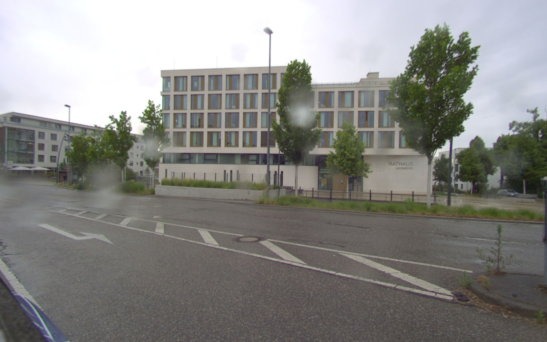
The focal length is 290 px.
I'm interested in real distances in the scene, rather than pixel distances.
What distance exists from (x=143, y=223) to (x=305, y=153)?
377 inches

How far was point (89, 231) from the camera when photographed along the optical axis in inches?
324

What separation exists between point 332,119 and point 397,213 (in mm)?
38544

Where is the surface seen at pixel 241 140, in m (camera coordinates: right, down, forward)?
(-5.65, -5.17, 51.34)

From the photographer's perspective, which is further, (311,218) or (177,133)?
(177,133)

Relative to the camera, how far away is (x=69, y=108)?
3645 centimetres

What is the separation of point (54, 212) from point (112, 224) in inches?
231

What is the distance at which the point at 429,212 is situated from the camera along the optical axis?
40.9 feet

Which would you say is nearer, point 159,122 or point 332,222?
point 332,222

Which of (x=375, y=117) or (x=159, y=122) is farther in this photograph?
(x=375, y=117)

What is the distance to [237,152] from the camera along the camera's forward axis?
51379 mm

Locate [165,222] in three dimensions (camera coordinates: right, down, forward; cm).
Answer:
(-374, 173, 1011)

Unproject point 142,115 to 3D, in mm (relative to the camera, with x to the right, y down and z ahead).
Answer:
(-10681, -4401, 23995)

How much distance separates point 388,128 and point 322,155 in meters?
11.4

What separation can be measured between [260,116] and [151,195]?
102 ft

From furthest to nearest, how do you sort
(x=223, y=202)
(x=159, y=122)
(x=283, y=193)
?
(x=159, y=122), (x=223, y=202), (x=283, y=193)

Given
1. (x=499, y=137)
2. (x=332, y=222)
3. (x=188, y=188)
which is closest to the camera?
(x=332, y=222)

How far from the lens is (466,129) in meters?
12.7

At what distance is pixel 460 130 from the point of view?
40.8 ft

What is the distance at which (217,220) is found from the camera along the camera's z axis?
10.5 meters

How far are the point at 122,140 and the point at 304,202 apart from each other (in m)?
19.7

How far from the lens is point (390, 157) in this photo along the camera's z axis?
160 ft

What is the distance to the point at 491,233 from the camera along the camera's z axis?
304 inches
